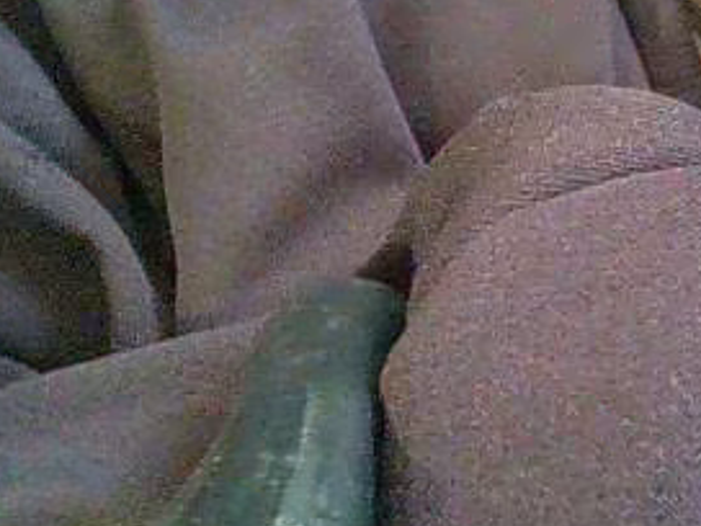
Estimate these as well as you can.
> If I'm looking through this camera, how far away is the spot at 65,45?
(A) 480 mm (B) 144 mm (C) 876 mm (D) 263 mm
B
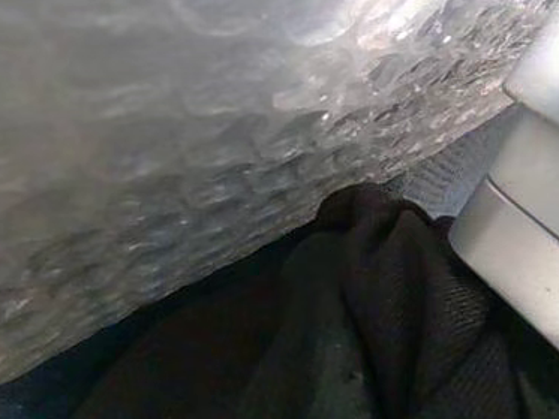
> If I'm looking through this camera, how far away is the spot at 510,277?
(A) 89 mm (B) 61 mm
B
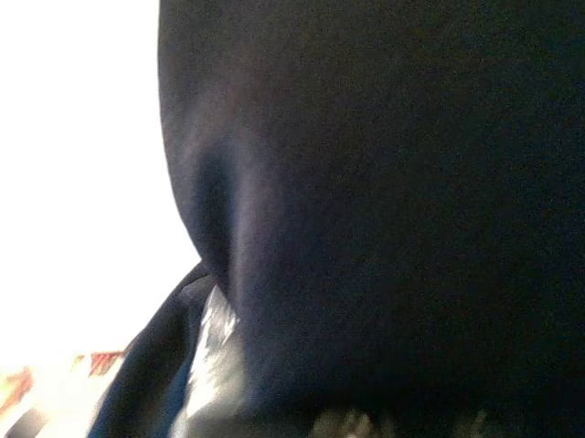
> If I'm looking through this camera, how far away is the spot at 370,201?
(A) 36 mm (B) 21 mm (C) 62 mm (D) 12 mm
C
